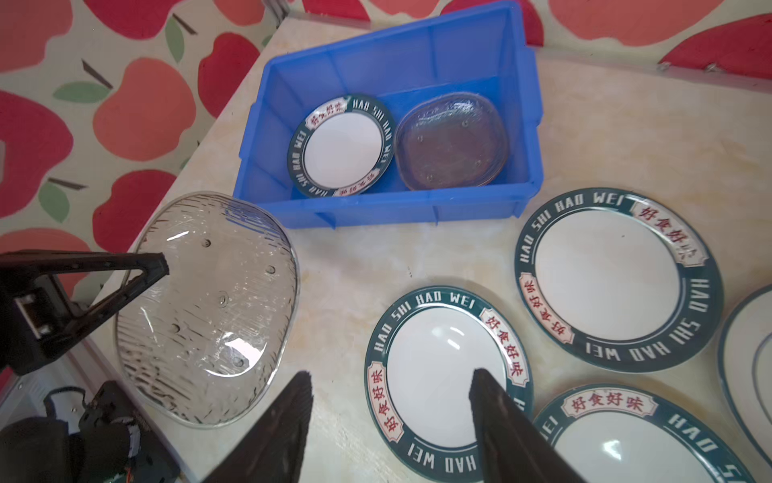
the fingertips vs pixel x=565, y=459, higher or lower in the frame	Higher.
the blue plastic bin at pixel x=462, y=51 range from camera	15 inches.
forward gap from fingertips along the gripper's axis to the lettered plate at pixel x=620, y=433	3 inches.
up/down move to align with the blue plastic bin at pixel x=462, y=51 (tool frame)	Up: 5 inches.
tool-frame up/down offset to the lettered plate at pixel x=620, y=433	Down: 7 inches.
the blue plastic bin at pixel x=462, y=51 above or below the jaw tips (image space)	Above.
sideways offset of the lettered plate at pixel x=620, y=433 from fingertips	Right: 9 inches.
